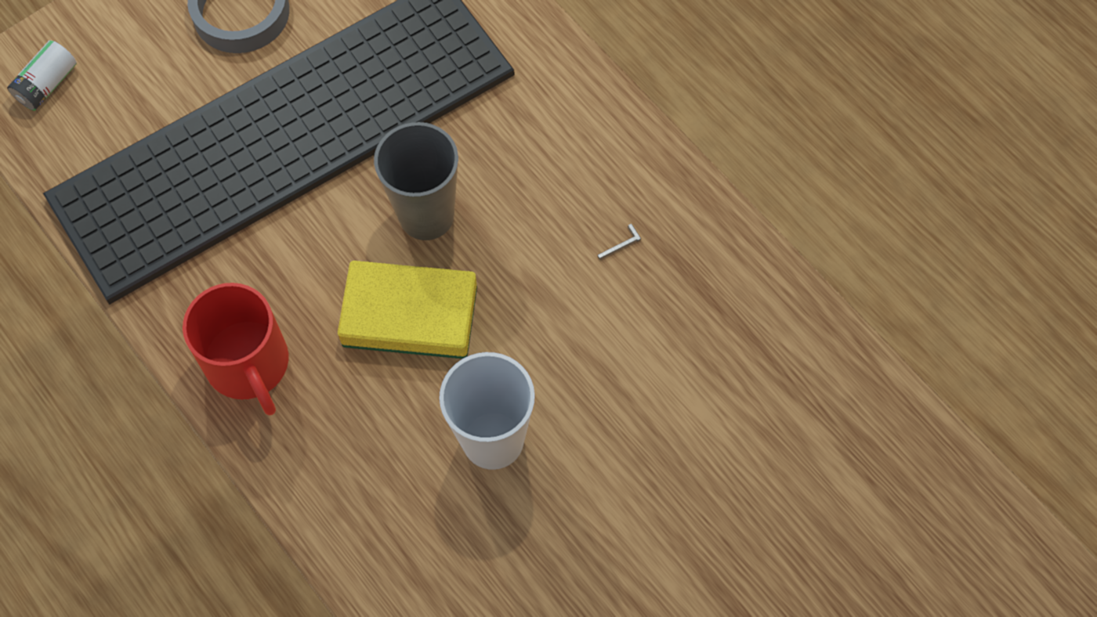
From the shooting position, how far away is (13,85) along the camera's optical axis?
1.46m

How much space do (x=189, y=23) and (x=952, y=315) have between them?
1338mm

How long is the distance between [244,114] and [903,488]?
68.9 cm

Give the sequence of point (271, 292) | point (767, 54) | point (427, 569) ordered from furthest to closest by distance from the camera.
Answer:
1. point (767, 54)
2. point (271, 292)
3. point (427, 569)

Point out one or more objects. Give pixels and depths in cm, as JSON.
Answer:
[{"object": "battery", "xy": [41, 75], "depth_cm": 146.3}, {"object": "cup", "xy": [417, 171], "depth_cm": 140.7}]

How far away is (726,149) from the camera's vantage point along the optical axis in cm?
251.5

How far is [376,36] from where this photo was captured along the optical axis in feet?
4.91

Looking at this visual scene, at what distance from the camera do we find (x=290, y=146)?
4.741 feet

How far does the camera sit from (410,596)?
1.29 meters

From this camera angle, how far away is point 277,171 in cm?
143.8

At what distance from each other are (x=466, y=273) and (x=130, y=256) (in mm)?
305

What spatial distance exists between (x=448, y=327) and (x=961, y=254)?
130.7 cm

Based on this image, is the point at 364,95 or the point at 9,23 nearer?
the point at 364,95

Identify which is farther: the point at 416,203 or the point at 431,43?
the point at 431,43

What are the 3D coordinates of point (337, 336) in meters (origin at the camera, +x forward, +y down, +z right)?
(1.386, 0.025, -0.188)

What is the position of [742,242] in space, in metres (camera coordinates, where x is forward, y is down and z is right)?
(1.419, -0.060, 0.177)

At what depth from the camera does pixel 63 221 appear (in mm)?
1420

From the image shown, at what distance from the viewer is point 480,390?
51.60 inches
